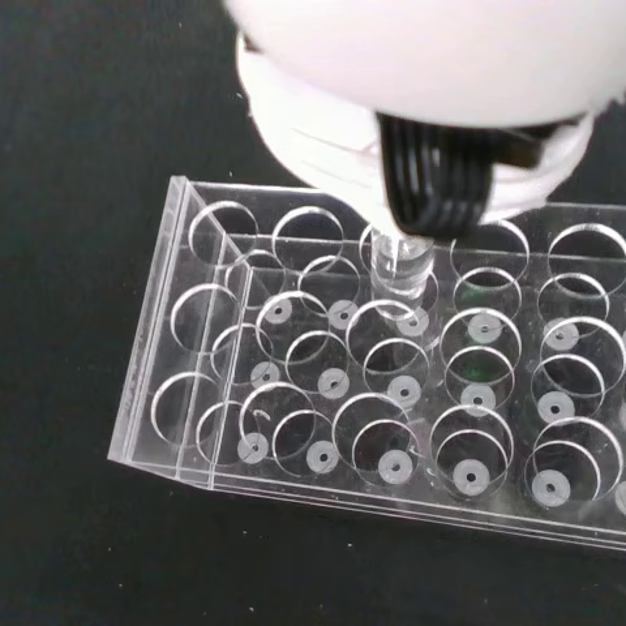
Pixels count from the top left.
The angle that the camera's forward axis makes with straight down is 20°.
